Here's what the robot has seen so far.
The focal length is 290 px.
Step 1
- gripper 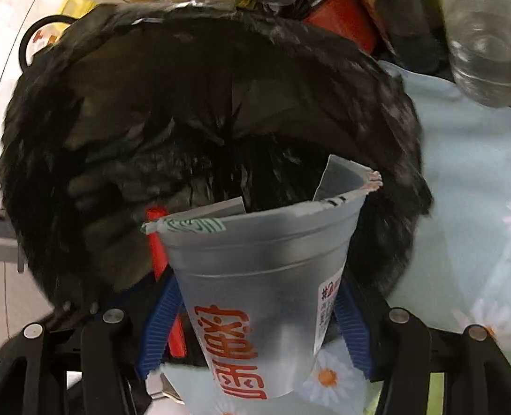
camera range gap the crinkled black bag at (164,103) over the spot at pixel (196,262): 121 mm
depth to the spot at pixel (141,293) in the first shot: 89 mm
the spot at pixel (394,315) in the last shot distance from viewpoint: 76 mm
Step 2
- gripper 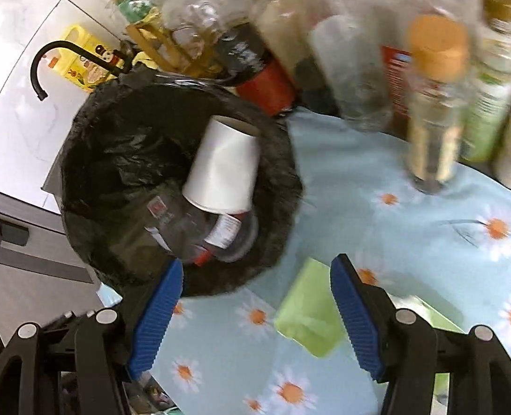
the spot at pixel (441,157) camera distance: 196 mm
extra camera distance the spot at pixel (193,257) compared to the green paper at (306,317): 72 mm
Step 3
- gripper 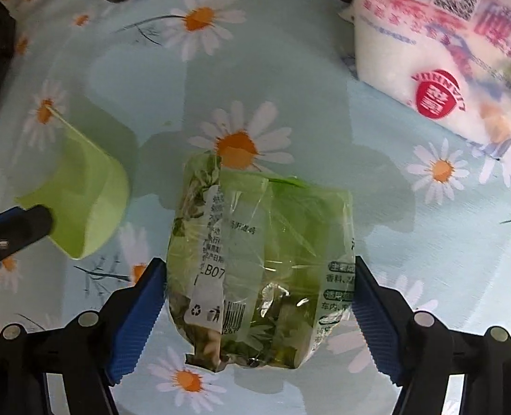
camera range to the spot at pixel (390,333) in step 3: 71 mm
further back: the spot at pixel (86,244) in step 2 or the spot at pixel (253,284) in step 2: the spot at pixel (253,284) in step 2
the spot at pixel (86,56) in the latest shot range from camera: 182 mm
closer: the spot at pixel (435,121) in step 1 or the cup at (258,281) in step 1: the cup at (258,281) in step 1
